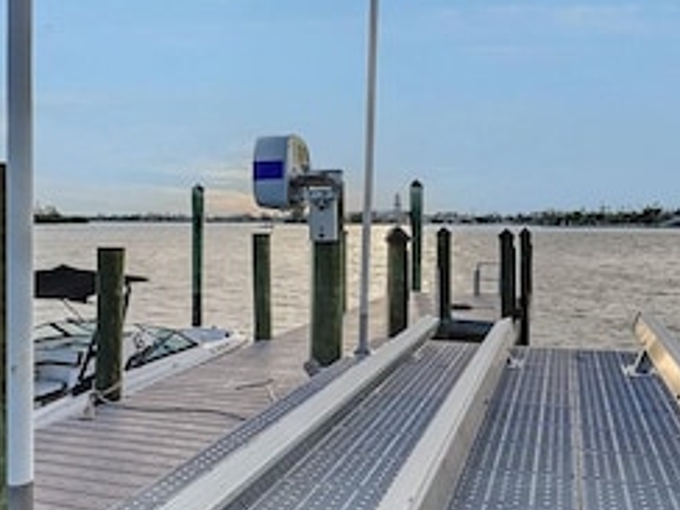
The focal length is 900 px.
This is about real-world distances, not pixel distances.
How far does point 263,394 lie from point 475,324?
6.34 m

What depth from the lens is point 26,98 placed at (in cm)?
242

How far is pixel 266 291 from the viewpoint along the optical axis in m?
9.92

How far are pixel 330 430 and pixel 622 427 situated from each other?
1.30 metres

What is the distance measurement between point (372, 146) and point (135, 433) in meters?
2.99

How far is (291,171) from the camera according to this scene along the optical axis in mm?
7078

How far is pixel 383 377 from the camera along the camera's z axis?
4.81 m

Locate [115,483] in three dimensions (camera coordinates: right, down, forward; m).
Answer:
(-1.03, 1.05, 4.15)

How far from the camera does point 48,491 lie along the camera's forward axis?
400 cm

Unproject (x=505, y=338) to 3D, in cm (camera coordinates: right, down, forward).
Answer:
(106, 53, 564)

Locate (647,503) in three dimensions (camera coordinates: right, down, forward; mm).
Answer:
(966, 777, 2752)

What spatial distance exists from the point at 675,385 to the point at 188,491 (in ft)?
9.30

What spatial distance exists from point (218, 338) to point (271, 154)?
4.53m

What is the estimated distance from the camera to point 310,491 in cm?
285

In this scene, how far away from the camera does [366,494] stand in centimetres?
278

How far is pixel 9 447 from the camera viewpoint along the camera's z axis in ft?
8.05

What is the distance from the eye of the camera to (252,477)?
106 inches

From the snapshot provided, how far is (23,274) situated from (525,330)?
1116 centimetres
